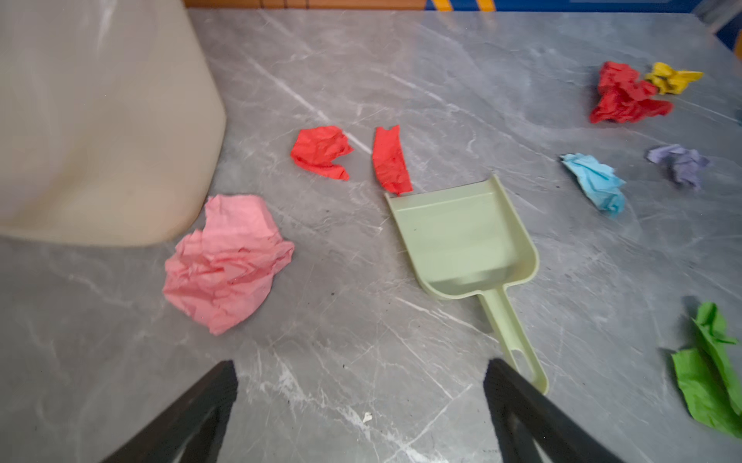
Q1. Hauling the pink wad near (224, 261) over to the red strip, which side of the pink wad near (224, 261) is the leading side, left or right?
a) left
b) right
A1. b

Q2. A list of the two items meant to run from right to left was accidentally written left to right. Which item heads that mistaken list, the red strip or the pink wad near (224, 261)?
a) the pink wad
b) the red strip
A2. a

